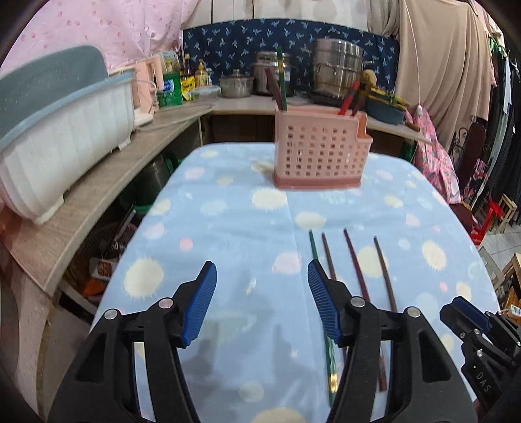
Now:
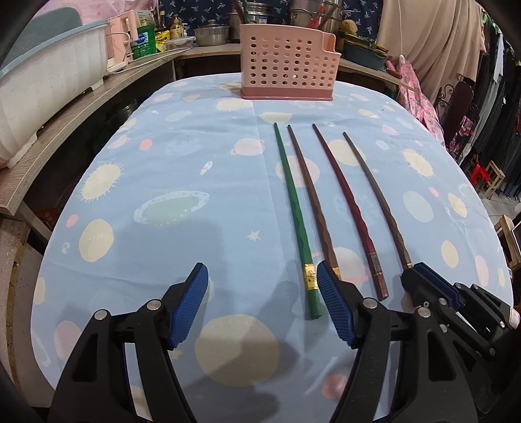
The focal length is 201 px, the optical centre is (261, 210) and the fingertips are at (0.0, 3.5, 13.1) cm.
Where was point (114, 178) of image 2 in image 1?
[158, 279]
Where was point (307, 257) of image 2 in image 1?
[333, 369]
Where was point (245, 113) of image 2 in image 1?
[281, 215]
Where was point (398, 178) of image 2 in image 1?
[414, 281]
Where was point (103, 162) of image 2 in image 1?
[142, 254]
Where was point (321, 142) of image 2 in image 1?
[351, 252]
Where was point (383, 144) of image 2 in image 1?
[405, 243]
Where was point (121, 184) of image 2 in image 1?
[166, 288]
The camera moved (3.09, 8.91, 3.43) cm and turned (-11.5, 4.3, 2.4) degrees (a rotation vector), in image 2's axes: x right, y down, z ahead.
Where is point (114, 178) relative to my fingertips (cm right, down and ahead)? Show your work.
Same point in image 1: (158, 279)
Lens distortion: too large to triangulate
Estimated depth ≈ 19.3 cm
Right of the camera ≈ -17.8 cm
Down from the camera ≈ -3.9 cm
Offset = (right, down, depth) − fingertips = (-17.8, -3.9, 19.3) − (0.0, 3.5, 13.1) = (-17.8, -7.4, 6.2) cm
Between the fingers? no
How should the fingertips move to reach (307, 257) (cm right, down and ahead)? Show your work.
Same point in image 1: (333, 369)
Lens distortion: too large to triangulate
Estimated depth ≈ 14.4 cm
Right of the camera ≈ 3.5 cm
Down from the camera ≈ 3.5 cm
Offset = (right, down, depth) − fingertips = (3.5, 3.5, 14.4) − (0.0, 3.5, 13.1) = (3.5, 0.0, 1.3) cm
Between the fingers? maybe
